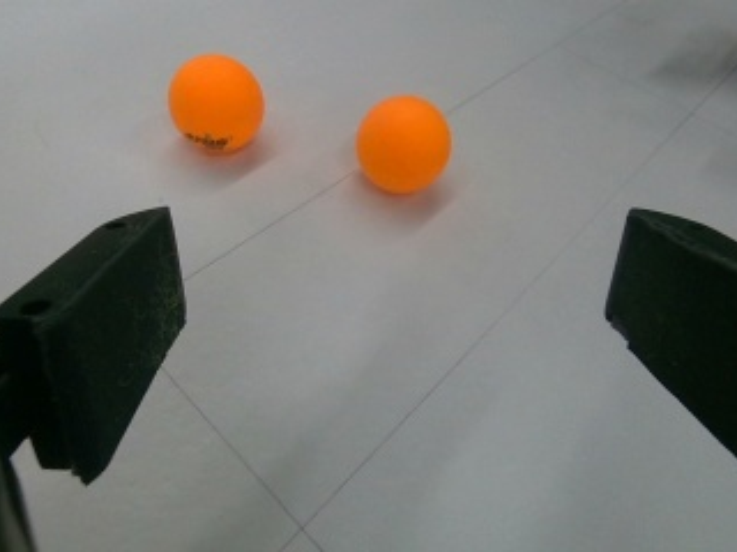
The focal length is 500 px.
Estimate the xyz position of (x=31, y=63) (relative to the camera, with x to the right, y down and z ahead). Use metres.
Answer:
(-0.173, -0.110, 0.253)

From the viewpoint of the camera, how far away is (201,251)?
0.19 meters

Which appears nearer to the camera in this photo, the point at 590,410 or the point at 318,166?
the point at 590,410

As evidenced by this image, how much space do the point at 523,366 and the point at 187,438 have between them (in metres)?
0.12

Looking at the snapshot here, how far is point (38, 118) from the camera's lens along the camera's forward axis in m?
0.23

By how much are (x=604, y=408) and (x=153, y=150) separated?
0.21 metres

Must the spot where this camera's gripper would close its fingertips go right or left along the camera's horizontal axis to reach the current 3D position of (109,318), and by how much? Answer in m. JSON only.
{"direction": "left", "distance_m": 0.041}

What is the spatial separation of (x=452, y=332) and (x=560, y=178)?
11.2cm

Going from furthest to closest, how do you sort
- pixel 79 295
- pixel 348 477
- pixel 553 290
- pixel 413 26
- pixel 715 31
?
pixel 715 31 → pixel 413 26 → pixel 553 290 → pixel 348 477 → pixel 79 295

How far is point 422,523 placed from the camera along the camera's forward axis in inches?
5.61

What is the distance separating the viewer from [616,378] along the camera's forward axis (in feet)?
0.59

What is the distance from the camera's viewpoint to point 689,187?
25.3 cm

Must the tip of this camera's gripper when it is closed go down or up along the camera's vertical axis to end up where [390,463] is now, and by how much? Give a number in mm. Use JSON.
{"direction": "down", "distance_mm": 62}

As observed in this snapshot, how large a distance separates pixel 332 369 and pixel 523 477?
0.07 m

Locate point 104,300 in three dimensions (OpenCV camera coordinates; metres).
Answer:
(-0.038, 0.003, 0.071)

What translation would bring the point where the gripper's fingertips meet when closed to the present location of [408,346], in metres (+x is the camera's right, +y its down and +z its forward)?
(0.011, 0.029, 0.070)

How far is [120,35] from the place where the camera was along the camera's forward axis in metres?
0.28

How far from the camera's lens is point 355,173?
0.23 m

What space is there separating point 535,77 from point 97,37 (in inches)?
9.90

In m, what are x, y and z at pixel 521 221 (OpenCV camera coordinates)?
(0.068, -0.024, 0.223)

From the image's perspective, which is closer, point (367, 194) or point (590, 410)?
point (590, 410)

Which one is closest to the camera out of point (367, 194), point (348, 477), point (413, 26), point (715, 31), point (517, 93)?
point (348, 477)

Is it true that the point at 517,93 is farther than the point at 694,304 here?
Yes

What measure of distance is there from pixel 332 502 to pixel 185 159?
158 mm

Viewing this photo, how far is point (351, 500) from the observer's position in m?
0.14

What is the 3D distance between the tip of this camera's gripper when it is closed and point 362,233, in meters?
0.10

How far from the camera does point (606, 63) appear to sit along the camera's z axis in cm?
32.0
